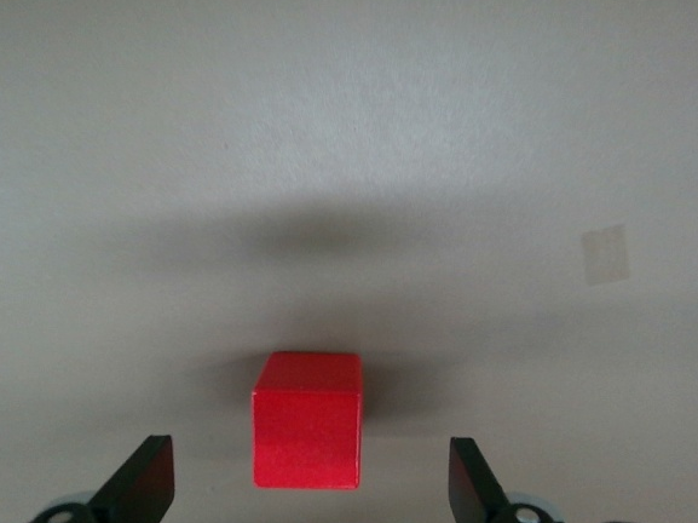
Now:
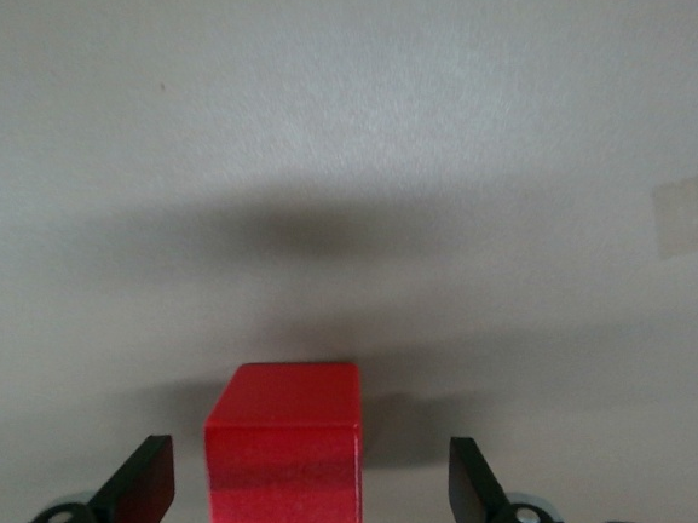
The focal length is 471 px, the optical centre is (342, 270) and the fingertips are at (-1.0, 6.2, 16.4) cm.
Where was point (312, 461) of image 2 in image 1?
[327, 419]
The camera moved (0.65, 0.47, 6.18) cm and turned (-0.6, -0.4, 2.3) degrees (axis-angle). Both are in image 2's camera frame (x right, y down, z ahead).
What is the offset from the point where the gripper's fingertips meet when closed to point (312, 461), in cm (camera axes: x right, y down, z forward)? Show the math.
In image 1: (327, 419)
Lens distortion: small
Corrected for the turn = (327, 419) rotated by (0.6, 0.4, -2.3) degrees = (336, 414)
Shift in y = 414 - 461 = -47 px
Pixels from centre = 414 - 270 = 144 px
Depth = (focal length * move down - pixels from centre * move ahead) / shift = (471 * 0.47 - 144 * 6.18) / (-47) = (221.37 - 889.92) / (-47) = -668.55 / (-47) = 14.2 cm
Right of the camera = (x - centre x) * depth / focal length = (312 - 342) * 14.2 / 471 = -0.9 cm
Down from the camera = (y - centre y) * depth / focal length = (461 - 270) * 14.2 / 471 = 5.8 cm
From the fingertips = (right, down, depth) - fingertips = (-0.9, 5.8, 14.2) - (-1.0, 6.2, 16.4) = (0.1, -0.4, -2.2) cm
Between the fingers? yes
